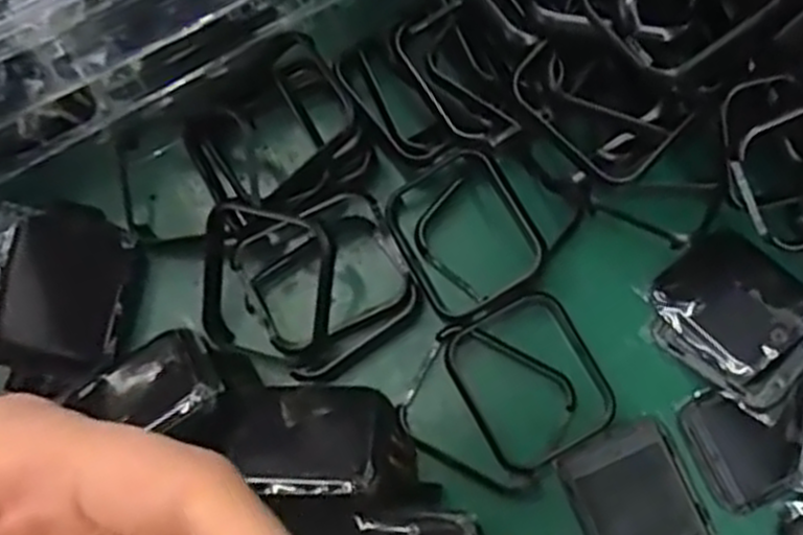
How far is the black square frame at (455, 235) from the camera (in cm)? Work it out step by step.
Endpoints: (425, 172), (502, 294)
Physical size ≈ 4.2 cm
Apparent size = √((502 − 425)² + (294 − 172)²) = 144 px
Focal length ≈ 820 px
Distance = focal length × physical size / apparent size = 820 × 4.2 / 144 = 23.9 cm
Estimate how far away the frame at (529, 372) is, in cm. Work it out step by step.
Endpoints: (489, 313), (568, 448)
Physical size ≈ 4.4 cm
Apparent size = √((568 − 489)² + (448 − 313)²) = 156 px
Distance = focal length × physical size / apparent size = 820 × 4.4 / 156 = 23.1 cm
